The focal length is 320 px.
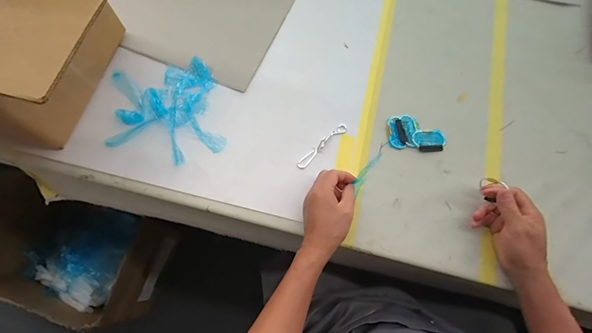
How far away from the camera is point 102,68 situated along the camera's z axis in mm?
553

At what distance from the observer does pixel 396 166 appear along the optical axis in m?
0.517

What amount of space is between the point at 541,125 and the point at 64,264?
1.218m

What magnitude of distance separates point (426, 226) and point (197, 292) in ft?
3.031

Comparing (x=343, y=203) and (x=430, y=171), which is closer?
(x=343, y=203)

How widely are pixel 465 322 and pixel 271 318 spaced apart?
14.97 inches

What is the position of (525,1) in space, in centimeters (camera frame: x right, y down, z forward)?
(46.9, -33.6, 65.3)

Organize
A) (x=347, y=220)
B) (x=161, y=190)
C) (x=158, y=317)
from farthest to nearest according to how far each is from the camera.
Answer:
(x=158, y=317) → (x=161, y=190) → (x=347, y=220)

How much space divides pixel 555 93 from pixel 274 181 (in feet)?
1.730

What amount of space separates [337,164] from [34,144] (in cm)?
47.1

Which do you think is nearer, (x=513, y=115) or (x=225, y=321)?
(x=513, y=115)

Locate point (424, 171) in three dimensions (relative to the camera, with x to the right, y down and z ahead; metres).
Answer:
(0.208, 0.008, 0.517)

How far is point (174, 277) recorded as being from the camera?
3.636ft

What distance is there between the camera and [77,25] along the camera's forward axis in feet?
1.147

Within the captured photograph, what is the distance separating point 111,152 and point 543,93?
752 mm

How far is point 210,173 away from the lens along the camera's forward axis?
50.5 centimetres

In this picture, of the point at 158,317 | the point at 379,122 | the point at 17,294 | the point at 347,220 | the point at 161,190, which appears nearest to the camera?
the point at 347,220

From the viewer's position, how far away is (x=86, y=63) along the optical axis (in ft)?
1.658

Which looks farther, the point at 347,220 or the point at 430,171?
the point at 430,171

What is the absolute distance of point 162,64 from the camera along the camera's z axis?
56.2 cm

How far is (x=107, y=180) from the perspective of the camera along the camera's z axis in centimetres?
50.1

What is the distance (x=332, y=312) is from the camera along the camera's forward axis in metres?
0.516

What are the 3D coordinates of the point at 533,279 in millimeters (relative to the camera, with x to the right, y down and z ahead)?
(310, 148, 417)
